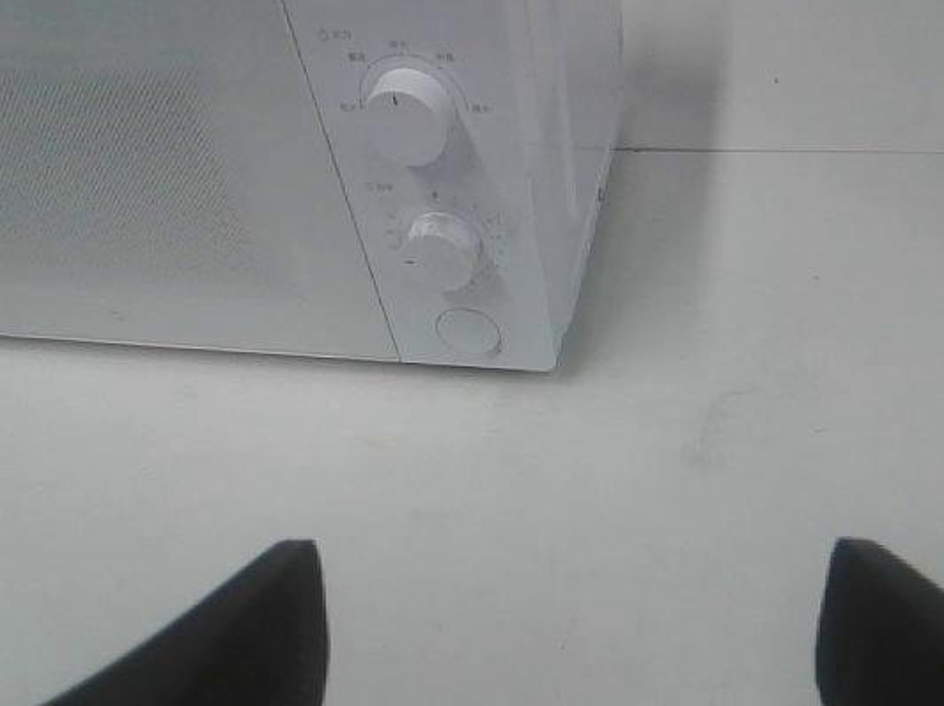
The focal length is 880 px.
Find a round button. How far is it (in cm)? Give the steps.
Location: (470, 329)
Edge pixels: (436, 331), (498, 331)
Span in the image = 498 − 436 = 62 px
True span ≈ 3.5 cm
Depth = focal length × true span ÷ span in the image = 880 × 3.5 ÷ 62 = 49.7 cm
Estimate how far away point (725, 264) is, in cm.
57.3
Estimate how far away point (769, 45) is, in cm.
75.9
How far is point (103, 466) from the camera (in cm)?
50.3
